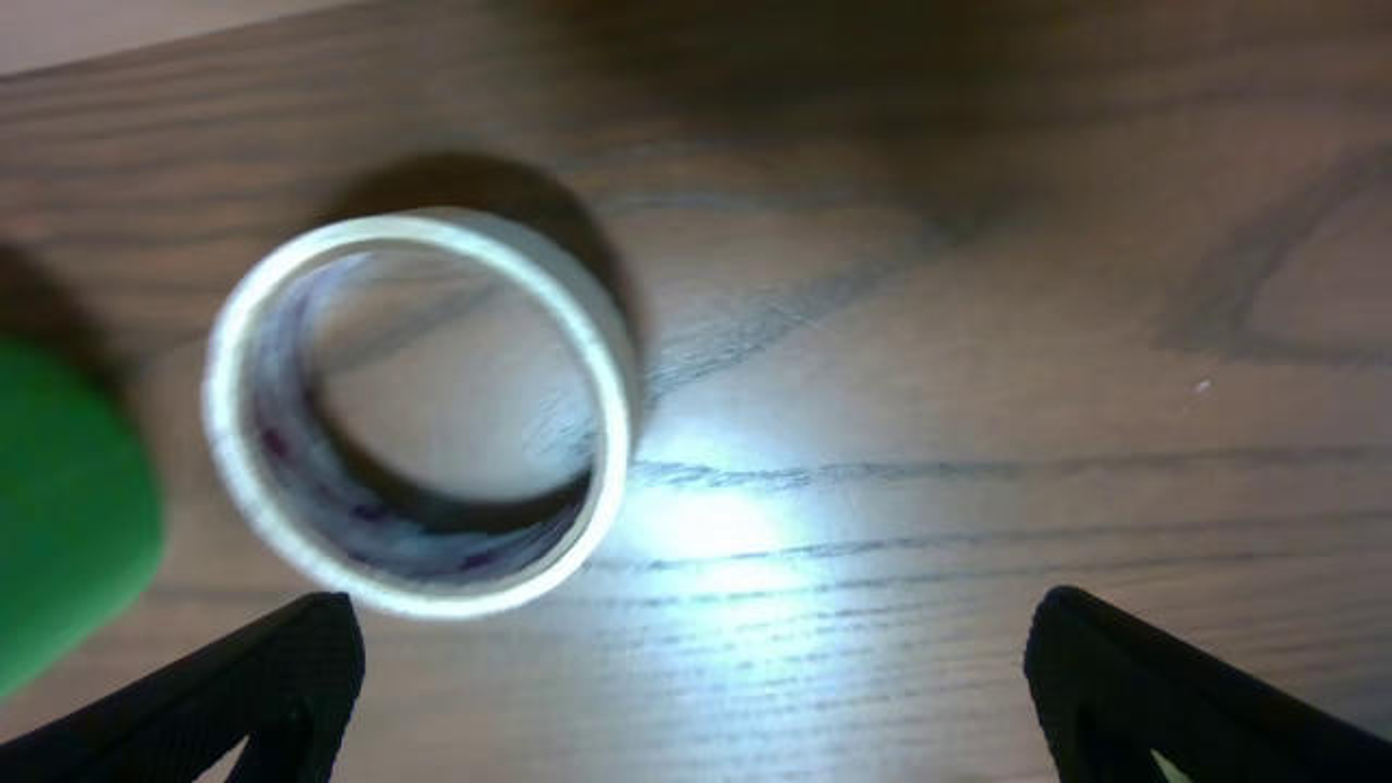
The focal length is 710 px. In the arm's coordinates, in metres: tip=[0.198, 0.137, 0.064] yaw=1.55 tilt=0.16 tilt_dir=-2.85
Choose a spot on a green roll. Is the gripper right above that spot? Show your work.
Green roll: at (79, 496)
Spot straight below the gripper: (706, 443)
Offset right in the image ≈ -0.146 m
Offset up in the image ≈ -0.010 m
Image right, in the arm's axes = (cos(yaw), sin(yaw)) = (cos(1.55), sin(1.55)) = (0.021, 1.000)
Image up, in the arm's axes = (-sin(yaw), cos(yaw)) = (-1.000, 0.021)
Move = offset right * image right + offset up * image up = -0.146 * (0.021, 1.000) + (-0.010) * (-1.000, 0.021) = (0.007, -0.146) m
Goal = tip + move = (0.198, 0.137) + (0.007, -0.146) = (0.205, -0.009) m
Distance to move = sqrt(0.007^2 + (-0.146)^2) = 0.146 m
Lined up (within 0.02 m)? 0.146 >= 0.02, so no
